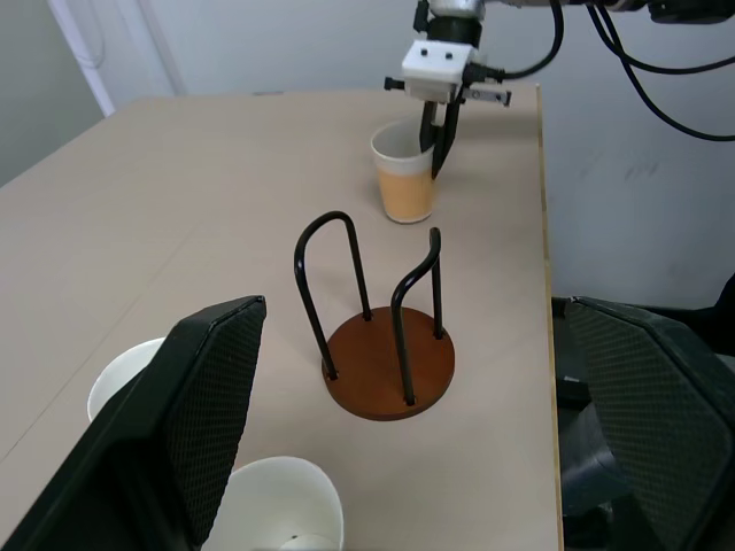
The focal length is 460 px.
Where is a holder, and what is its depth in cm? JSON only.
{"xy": [384, 362], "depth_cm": 35.1}
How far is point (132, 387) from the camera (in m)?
0.065
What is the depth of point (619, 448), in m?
0.084
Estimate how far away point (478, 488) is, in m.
0.281
